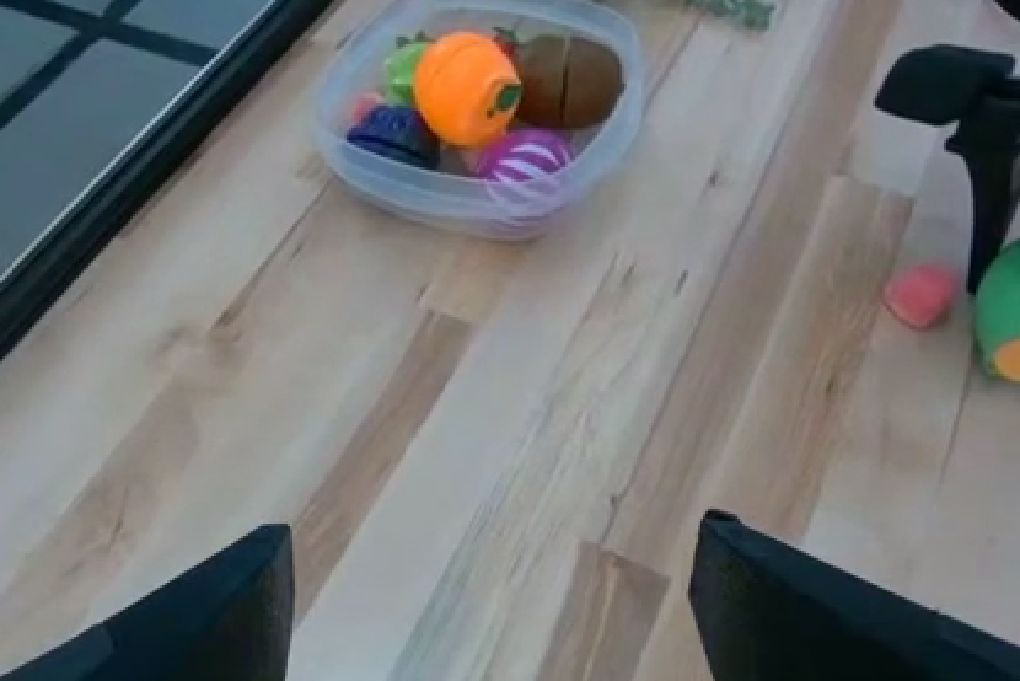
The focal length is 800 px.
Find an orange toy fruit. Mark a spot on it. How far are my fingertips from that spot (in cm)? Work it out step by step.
Where the fingertips would meet: at (487, 556), depth: about 11.0 cm
Orange toy fruit: at (468, 84), depth: about 39.8 cm
Forward = object depth - fingertip depth = 39.8 - 11.0 = 28.8 cm
Right of the fingertips: about 1.7 cm
Down from the fingertips: about -18.6 cm
Total distance = sqrt(forward^2 + right^2 + down^2) = sqrt(28.8^2 + 1.7^2 + (-18.6)^2) = 34.3 cm
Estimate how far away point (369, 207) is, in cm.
46.4
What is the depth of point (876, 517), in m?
0.341
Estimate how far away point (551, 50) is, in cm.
44.0
